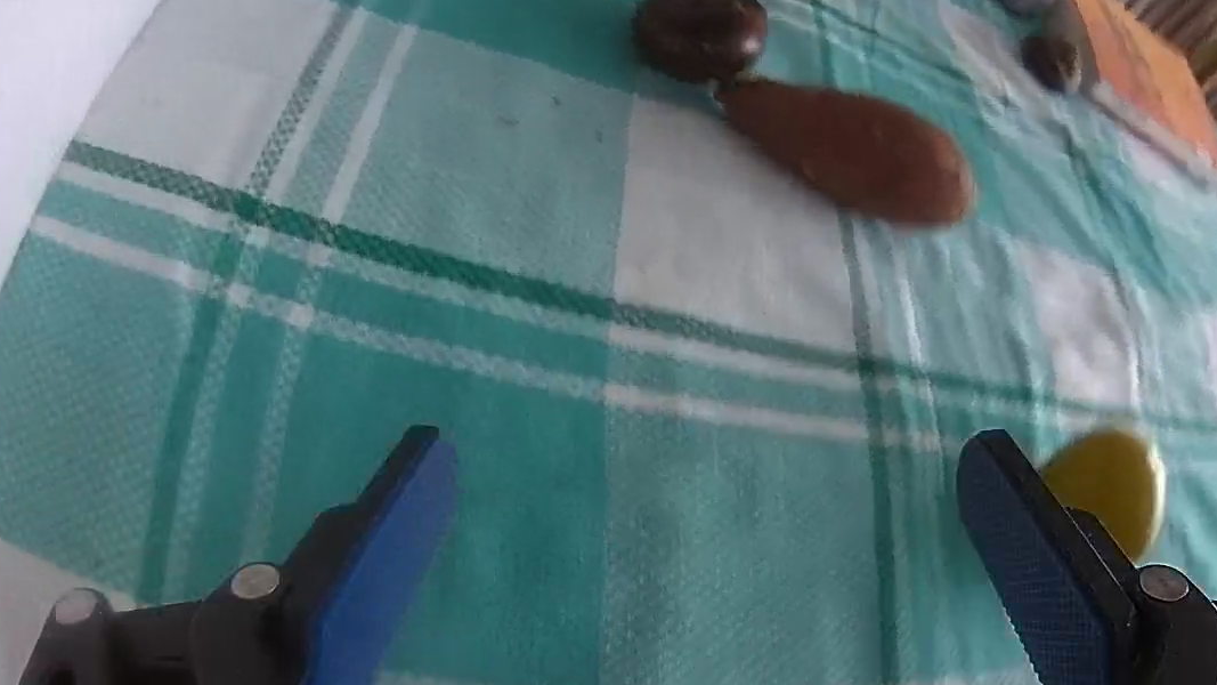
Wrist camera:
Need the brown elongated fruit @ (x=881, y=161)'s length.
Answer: 3.6 inches
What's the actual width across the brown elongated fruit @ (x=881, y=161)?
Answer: 1.4 inches
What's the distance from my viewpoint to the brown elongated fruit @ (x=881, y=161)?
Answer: 8.8 inches
